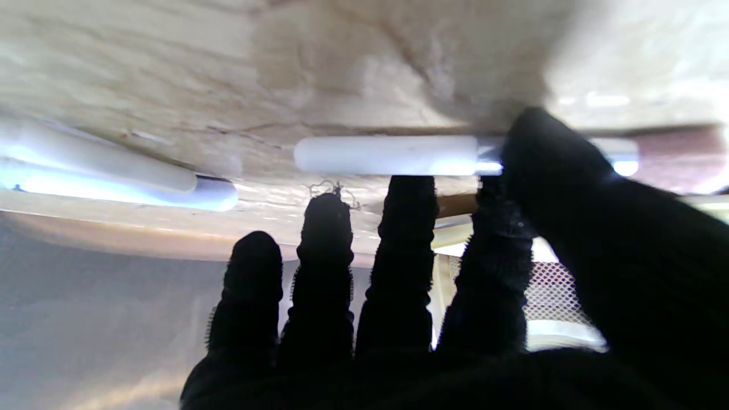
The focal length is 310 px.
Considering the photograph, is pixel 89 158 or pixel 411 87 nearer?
pixel 411 87

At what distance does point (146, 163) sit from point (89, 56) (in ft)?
0.20

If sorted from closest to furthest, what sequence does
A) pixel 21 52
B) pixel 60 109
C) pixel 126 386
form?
pixel 21 52, pixel 60 109, pixel 126 386

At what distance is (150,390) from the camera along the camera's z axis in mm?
360

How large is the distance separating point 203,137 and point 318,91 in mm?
50

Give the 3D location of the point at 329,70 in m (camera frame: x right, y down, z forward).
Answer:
(-0.007, -0.027, 0.063)

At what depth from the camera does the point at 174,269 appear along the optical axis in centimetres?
41.4

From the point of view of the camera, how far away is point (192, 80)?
68 millimetres

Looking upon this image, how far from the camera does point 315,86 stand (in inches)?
2.69

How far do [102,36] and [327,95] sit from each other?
4.3 centimetres

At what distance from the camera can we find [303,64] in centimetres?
6.1

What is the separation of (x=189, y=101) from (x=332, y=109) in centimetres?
3.5

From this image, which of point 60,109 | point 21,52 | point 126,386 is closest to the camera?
point 21,52

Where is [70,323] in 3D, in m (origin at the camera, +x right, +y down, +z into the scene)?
(-0.312, 0.126, 0.324)

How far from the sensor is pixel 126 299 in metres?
0.37

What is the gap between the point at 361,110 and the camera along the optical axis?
0.08 meters

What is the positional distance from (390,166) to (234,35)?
0.05 meters

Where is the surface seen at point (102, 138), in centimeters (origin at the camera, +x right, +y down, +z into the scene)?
(-8.7, -2.2, 10.2)

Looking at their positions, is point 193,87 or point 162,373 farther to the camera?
point 162,373

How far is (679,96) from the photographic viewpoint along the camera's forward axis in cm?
6.5

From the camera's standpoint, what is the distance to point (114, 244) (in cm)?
37.2

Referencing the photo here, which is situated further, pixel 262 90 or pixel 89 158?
pixel 89 158

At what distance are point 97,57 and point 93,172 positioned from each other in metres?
0.06
